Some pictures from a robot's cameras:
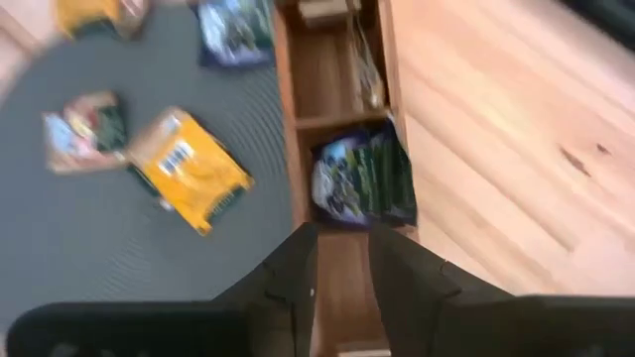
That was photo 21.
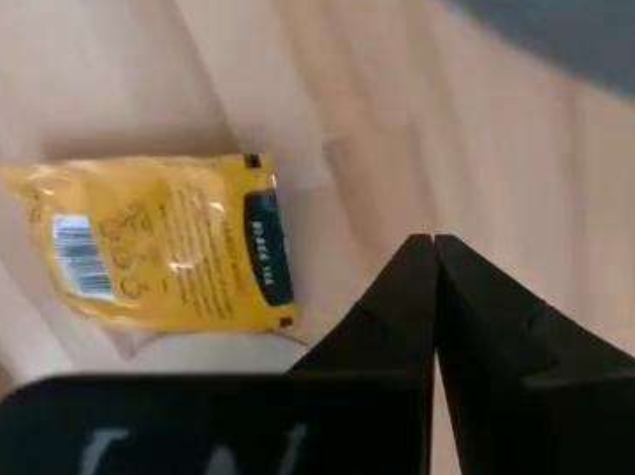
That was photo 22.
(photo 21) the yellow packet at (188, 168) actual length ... 9 centimetres.
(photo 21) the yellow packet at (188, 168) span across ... 7 centimetres.
